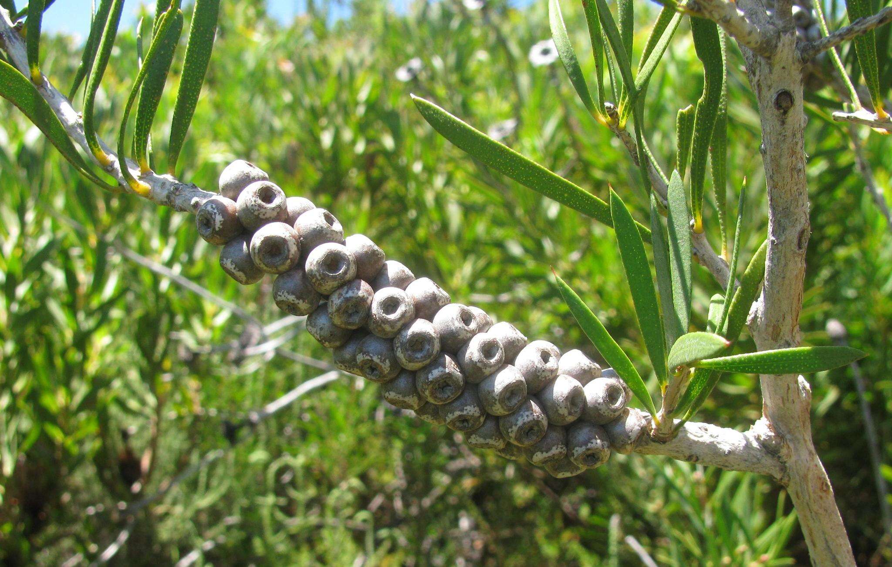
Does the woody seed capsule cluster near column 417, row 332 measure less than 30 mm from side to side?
yes
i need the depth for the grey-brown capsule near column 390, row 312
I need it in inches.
about 4.6 in
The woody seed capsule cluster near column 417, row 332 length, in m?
about 0.066 m
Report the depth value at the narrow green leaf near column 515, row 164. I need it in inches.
about 4.8 in
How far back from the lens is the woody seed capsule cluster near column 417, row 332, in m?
about 0.115 m
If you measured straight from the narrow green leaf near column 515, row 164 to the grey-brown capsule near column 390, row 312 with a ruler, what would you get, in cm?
about 2.7 cm
